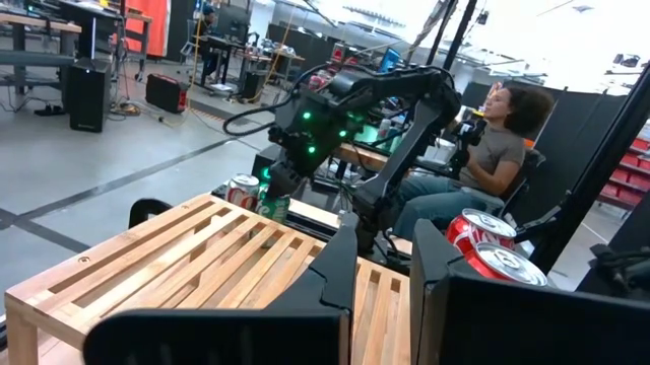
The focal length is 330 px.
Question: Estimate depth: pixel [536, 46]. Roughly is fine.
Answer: 458cm

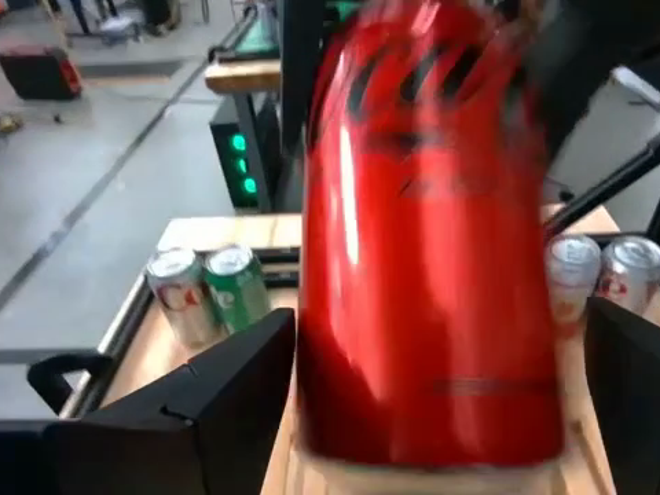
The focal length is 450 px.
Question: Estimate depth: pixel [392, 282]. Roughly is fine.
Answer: 9cm

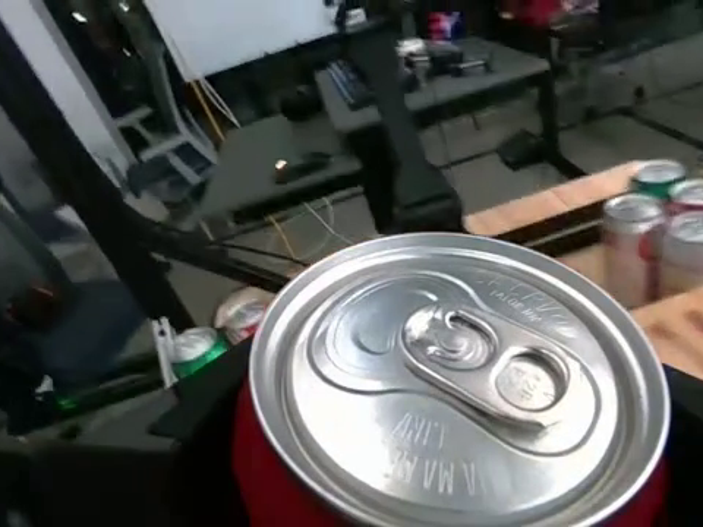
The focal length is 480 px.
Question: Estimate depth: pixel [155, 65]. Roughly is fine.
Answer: 281cm

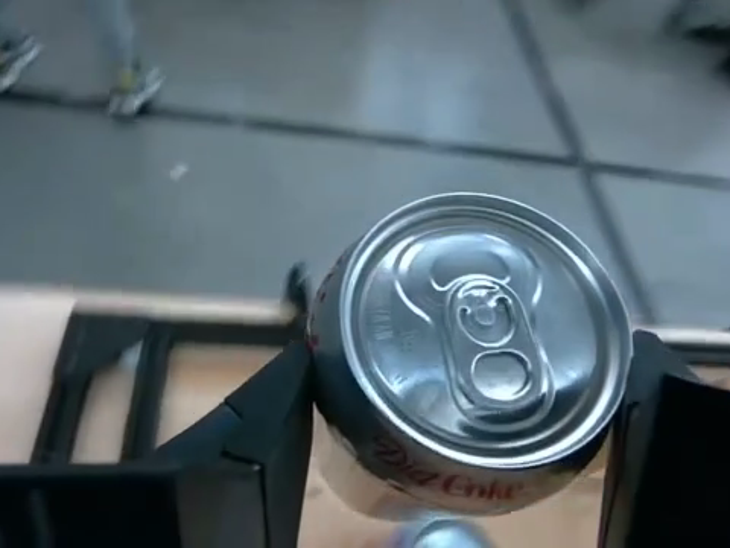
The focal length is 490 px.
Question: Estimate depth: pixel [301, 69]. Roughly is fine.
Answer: 205cm

